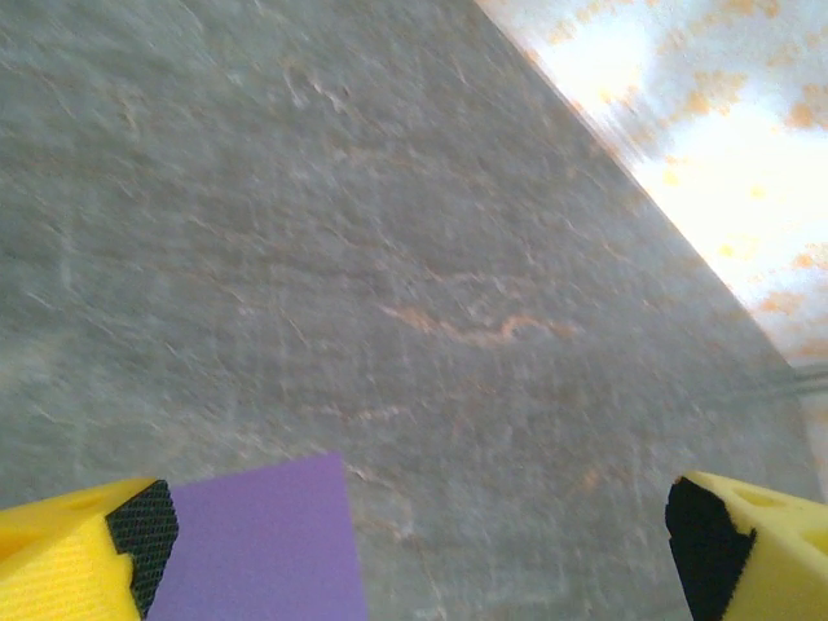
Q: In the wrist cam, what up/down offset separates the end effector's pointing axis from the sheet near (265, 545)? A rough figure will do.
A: Down by 0.08 metres
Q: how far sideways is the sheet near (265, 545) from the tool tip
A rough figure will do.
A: Left by 0.05 metres
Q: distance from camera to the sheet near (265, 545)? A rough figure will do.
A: 0.18 metres
